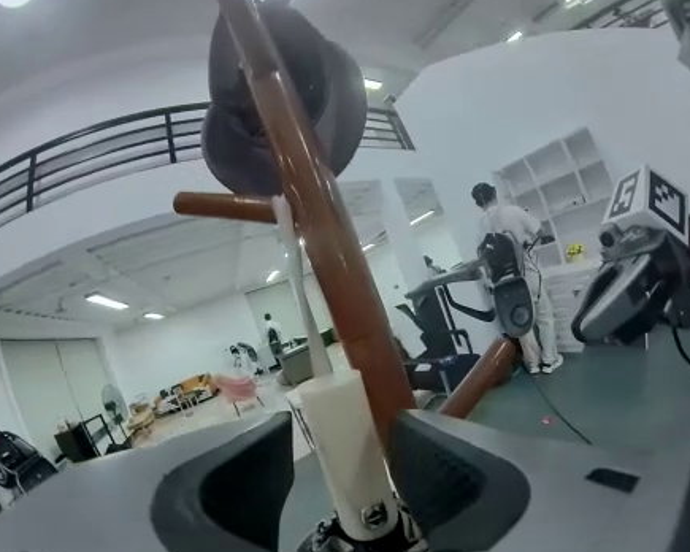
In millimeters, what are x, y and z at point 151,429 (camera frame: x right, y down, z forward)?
(-4574, 3522, 4005)

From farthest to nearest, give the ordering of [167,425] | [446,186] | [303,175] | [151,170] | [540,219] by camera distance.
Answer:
1. [167,425]
2. [446,186]
3. [540,219]
4. [151,170]
5. [303,175]

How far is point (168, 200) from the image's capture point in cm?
170.3

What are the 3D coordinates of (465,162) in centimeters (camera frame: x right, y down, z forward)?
(149.1, -143.1, 267.9)

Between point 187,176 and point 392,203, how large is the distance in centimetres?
218.0

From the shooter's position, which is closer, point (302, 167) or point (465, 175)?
point (302, 167)

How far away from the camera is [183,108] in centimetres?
199.7

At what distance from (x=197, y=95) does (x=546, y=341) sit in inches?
174.15

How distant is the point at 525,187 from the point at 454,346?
1.812 meters

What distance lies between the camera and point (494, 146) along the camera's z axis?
7.581 feet

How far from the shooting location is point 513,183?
7.227ft

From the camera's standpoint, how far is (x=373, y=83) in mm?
4764

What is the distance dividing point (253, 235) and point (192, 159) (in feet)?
4.535

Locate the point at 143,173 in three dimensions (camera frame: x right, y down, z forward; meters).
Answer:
(-1.724, -0.919, 1.628)

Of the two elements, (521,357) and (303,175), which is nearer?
(303,175)

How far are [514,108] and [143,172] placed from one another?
12.012 ft

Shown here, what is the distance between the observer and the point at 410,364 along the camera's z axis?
167.7cm

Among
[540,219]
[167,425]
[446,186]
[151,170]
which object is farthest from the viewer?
[167,425]

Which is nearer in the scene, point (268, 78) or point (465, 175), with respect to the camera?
point (268, 78)

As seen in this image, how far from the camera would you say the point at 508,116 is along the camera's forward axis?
207.0 centimetres

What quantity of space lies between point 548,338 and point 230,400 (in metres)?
5.059

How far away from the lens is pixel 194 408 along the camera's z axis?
16.096ft

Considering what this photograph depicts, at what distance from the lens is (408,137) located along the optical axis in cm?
341.4
